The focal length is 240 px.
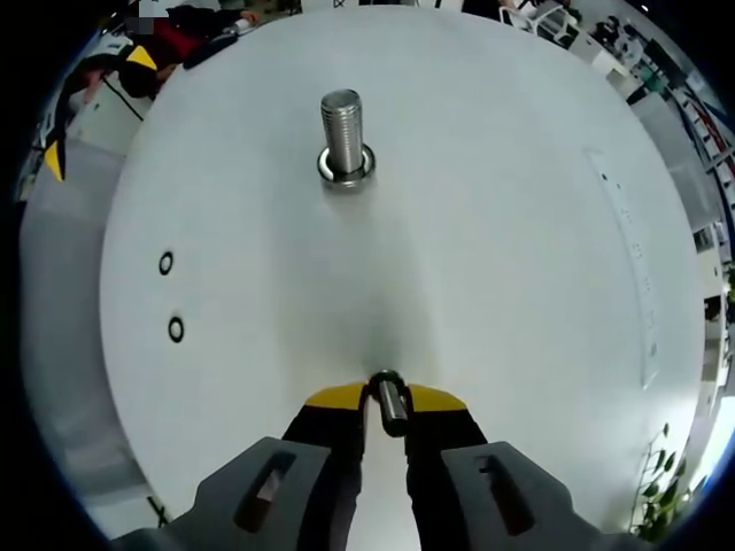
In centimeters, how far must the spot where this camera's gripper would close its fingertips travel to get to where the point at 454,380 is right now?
4.2

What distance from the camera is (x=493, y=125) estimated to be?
6.62 inches

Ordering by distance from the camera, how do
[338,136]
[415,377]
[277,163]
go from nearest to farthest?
[338,136], [415,377], [277,163]

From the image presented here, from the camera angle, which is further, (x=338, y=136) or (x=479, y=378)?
(x=479, y=378)

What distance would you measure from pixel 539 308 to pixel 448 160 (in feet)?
0.404

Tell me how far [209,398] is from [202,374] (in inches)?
0.68

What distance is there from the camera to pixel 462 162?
0.517 ft

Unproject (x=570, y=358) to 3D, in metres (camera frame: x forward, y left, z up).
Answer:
(0.133, -0.145, -0.059)

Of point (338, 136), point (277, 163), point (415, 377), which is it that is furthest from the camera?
point (277, 163)

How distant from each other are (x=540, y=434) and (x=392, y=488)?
113mm

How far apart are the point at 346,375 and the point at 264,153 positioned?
0.168m

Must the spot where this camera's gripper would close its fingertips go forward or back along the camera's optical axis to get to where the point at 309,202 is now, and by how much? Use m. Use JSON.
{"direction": "forward", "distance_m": 0.022}

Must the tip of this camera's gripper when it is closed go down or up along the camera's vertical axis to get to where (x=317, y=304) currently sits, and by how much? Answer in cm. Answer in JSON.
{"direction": "up", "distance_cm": 4.8}

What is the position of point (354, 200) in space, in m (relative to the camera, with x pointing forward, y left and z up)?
(0.148, 0.014, 0.051)

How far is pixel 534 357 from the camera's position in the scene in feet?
0.438

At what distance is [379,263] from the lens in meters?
0.142

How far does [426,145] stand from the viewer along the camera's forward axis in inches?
6.26

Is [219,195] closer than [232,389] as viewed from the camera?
No

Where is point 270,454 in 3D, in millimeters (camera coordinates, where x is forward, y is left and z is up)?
(52, 30, -49)

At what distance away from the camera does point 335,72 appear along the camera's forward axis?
0.177 m

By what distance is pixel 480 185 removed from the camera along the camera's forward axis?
15.4 centimetres

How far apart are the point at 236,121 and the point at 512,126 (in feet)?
0.851

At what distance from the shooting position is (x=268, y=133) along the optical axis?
0.521ft

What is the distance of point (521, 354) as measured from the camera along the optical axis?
0.439 ft

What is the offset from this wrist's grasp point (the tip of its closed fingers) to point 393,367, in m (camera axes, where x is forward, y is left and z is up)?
(0.005, -0.005, 0.013)

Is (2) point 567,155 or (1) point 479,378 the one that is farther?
(2) point 567,155

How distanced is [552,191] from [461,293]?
132 millimetres
